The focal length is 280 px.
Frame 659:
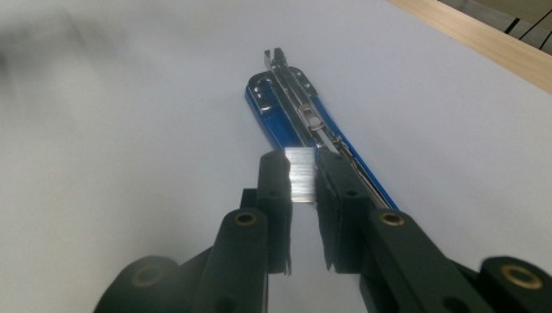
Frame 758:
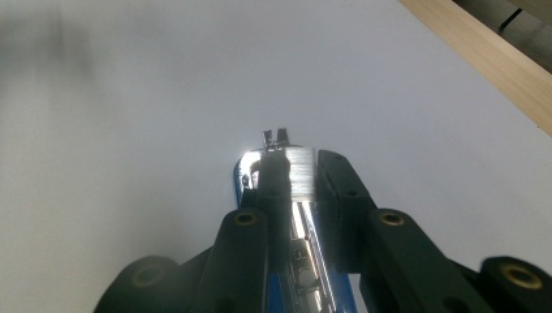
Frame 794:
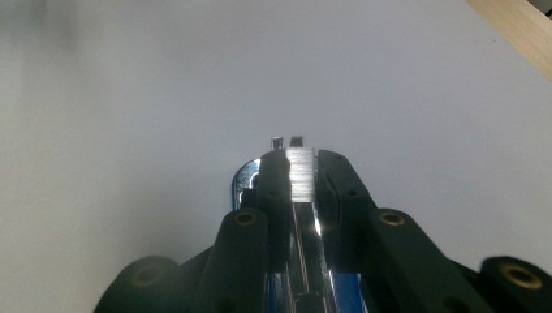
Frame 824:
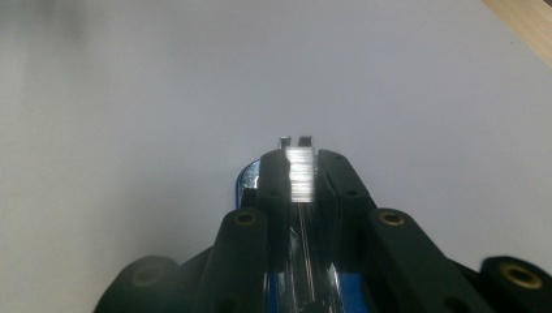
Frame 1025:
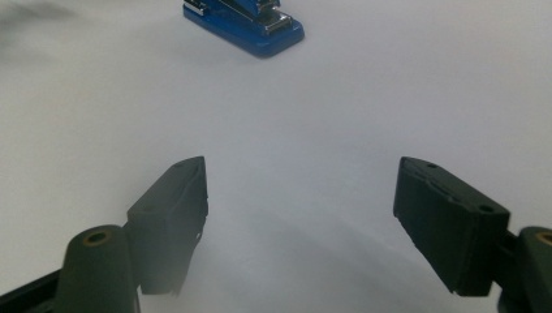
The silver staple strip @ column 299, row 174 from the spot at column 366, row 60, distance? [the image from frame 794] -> 15.7 cm
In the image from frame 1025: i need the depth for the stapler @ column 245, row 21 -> 22.9 cm
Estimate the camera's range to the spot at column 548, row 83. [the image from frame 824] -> 20.0 cm
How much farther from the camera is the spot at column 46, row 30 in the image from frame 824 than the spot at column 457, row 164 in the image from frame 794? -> 4.4 cm
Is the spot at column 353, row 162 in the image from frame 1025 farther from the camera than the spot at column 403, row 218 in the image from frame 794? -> Yes
